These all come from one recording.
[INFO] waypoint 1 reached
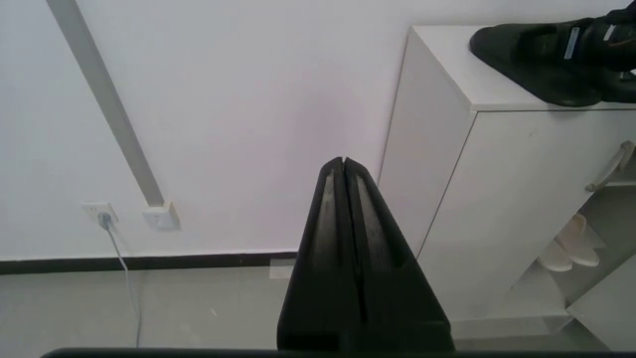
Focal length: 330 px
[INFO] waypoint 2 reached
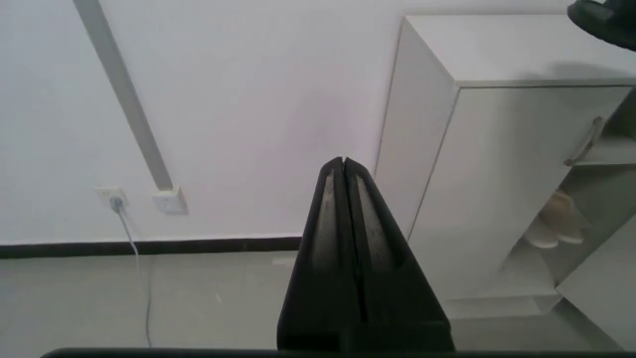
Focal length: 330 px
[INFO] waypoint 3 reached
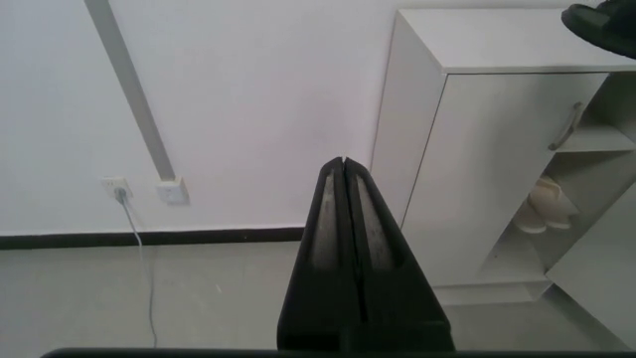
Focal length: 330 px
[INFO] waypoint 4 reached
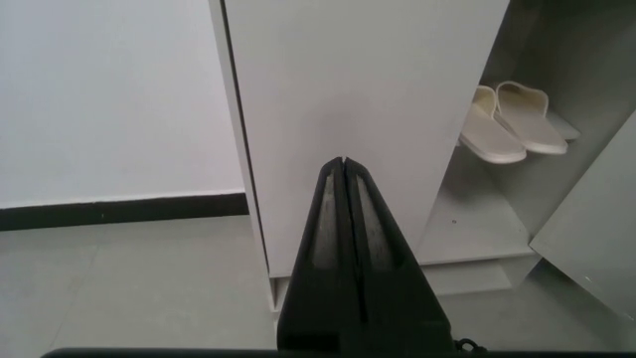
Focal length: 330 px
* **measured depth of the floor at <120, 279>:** 68.4 cm.
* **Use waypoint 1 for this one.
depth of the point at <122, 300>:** 98.3 cm.
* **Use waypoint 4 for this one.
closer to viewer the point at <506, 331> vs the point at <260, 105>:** The point at <260, 105>.
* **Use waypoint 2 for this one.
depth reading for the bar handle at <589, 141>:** 48.6 cm.
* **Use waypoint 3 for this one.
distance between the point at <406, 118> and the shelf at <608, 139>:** 45.6 cm.
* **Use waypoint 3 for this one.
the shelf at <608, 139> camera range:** 68.8 cm.
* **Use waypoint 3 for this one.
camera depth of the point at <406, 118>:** 61.9 cm.
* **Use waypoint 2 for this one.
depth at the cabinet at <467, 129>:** 45.9 cm.
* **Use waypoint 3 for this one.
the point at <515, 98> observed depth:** 48.1 cm.
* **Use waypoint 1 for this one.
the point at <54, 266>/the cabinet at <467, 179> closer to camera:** The cabinet at <467, 179>.
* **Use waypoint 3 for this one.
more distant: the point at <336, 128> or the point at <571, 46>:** The point at <336, 128>.
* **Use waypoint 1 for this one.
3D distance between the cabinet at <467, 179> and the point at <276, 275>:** 75.2 cm.
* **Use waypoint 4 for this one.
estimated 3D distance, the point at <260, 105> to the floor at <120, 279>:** 58.8 cm.
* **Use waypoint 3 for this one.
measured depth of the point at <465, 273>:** 85.8 cm.
